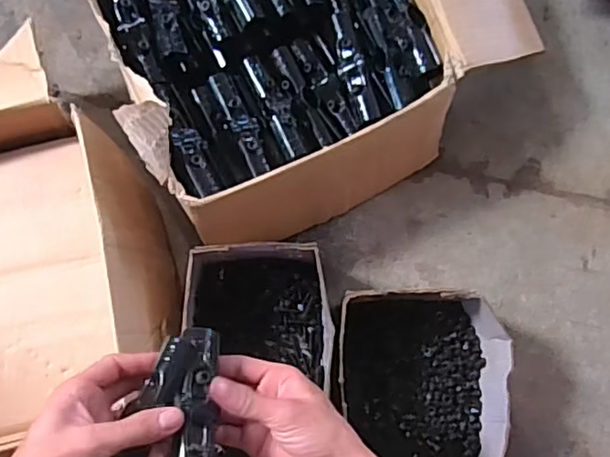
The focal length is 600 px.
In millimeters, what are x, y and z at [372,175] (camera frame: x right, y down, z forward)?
(76, -59, 682)

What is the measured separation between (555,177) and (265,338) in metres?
0.40

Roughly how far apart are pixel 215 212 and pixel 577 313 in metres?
0.43

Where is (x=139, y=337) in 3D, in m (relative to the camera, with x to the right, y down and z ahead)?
(-0.159, 0.105, 0.571)

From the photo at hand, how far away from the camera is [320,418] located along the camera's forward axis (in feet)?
1.47

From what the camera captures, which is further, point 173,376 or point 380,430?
point 380,430

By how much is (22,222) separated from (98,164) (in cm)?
10.8

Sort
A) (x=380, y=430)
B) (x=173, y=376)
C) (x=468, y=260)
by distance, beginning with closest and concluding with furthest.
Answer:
(x=173, y=376)
(x=380, y=430)
(x=468, y=260)

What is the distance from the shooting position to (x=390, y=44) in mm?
671

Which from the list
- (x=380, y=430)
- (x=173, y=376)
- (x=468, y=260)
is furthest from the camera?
(x=468, y=260)

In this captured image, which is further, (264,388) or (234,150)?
(234,150)

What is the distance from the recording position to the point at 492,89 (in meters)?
0.75

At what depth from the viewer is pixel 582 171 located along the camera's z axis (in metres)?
0.74

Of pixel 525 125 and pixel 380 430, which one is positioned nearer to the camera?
pixel 380 430

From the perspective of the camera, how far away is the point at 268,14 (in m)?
0.67

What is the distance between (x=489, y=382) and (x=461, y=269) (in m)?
0.14

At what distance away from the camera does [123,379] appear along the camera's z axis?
0.46 meters

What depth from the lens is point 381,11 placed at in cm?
68.4

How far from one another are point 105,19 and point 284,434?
475 millimetres

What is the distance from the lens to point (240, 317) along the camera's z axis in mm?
663

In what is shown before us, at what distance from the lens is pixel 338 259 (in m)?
0.71

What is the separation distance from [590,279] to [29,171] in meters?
0.64

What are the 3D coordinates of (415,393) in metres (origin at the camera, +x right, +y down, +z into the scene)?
(0.123, 0.183, 0.656)
